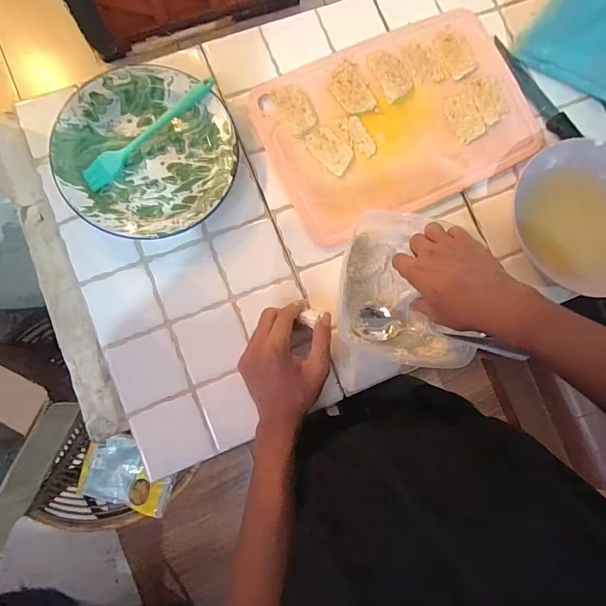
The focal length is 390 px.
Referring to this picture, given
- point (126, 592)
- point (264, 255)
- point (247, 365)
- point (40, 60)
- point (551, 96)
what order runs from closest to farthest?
point (247, 365) < point (264, 255) < point (551, 96) < point (126, 592) < point (40, 60)

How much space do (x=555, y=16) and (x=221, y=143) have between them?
43.6 centimetres

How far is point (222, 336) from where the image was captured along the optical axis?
47.6cm

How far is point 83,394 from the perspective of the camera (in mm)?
463

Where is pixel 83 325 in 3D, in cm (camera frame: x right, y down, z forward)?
(-26.5, 2.8, 47.1)

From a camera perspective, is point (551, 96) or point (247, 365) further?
point (551, 96)

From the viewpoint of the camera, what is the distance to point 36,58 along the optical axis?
5.189 feet

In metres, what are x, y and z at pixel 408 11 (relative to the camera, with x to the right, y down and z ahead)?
(0.147, -0.405, 0.542)

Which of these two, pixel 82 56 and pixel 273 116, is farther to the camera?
pixel 82 56

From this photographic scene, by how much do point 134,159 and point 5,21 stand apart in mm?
1592

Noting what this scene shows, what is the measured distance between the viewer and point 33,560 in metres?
1.35

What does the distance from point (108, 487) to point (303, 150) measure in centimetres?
83.9

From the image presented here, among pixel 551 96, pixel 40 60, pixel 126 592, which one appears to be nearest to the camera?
pixel 551 96

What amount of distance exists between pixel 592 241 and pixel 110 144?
60.1 centimetres

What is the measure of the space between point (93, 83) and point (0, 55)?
1.49m

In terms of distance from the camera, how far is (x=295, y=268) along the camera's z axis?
0.49 metres

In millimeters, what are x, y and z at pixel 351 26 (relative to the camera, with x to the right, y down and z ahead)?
(67, -379, 534)

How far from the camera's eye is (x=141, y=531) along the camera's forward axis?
1274 millimetres

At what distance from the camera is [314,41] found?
530 mm

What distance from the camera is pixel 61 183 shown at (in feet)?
1.50

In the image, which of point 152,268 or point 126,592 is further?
point 126,592

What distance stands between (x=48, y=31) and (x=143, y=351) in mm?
1838

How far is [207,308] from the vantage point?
18.87 inches
